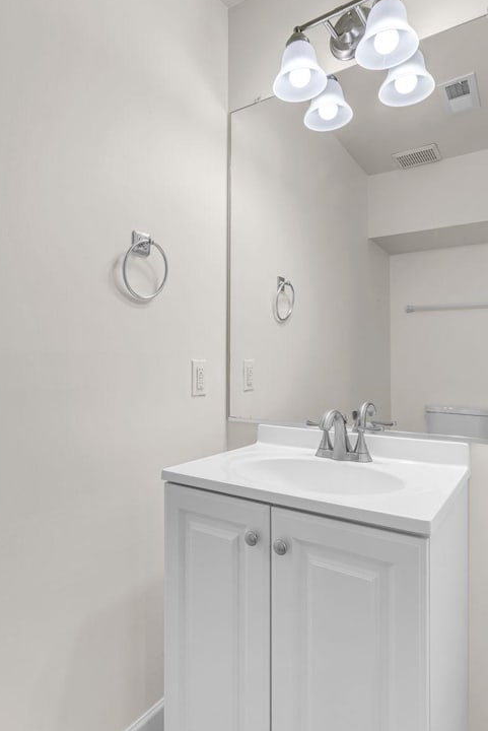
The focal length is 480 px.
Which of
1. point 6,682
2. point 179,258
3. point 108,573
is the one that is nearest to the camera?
point 6,682

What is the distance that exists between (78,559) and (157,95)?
4.35ft

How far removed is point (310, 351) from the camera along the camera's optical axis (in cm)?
157

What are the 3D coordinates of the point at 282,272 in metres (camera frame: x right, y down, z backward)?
(0.13, -0.32, -1.64)

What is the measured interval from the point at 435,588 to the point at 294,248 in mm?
1095

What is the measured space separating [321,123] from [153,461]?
3.86 feet

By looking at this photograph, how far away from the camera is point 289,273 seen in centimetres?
163

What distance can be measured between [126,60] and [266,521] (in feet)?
4.18

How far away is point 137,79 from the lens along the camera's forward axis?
135 centimetres

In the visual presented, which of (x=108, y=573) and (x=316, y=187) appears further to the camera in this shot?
(x=316, y=187)

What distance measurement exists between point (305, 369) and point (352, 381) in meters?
0.17

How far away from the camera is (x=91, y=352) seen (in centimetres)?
122

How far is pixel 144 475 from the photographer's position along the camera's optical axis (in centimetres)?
138

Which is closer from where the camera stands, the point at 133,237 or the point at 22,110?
the point at 22,110

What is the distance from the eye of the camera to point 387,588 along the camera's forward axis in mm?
867

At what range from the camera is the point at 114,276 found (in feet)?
4.21

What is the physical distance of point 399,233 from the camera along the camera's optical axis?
1.40m

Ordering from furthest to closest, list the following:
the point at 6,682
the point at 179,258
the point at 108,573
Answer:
the point at 179,258 > the point at 108,573 > the point at 6,682

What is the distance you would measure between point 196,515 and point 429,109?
48.8 inches

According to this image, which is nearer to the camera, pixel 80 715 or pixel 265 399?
pixel 80 715

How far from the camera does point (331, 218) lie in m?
1.53

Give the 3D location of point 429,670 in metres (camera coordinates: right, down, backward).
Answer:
(0.33, 0.54, -0.85)

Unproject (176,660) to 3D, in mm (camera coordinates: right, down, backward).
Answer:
(-164, 707, -1142)
